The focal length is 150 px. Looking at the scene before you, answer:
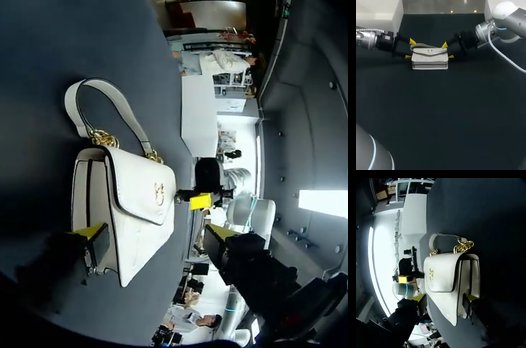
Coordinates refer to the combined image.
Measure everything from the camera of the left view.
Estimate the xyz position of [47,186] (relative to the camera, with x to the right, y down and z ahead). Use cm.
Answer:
(-10.9, 1.2, 10.0)

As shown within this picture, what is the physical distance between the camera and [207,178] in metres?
0.375

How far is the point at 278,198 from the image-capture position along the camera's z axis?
3.975 m

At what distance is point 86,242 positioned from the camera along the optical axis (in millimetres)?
69

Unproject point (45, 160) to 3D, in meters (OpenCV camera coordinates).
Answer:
(-0.109, -0.012, 0.097)

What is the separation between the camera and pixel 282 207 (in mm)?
3730

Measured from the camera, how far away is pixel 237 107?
15.060 feet

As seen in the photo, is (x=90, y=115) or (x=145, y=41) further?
(x=145, y=41)

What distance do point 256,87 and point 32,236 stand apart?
18.072ft

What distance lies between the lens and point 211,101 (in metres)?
0.585

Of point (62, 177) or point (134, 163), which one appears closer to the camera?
point (62, 177)

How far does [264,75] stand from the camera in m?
3.336

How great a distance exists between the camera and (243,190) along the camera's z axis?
47.3 cm

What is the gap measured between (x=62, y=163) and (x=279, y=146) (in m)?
5.259

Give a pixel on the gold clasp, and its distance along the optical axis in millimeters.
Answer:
(159, 192), 221 millimeters

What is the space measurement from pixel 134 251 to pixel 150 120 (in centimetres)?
26.3

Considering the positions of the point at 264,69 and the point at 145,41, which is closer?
the point at 145,41

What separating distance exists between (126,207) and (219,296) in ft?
19.803
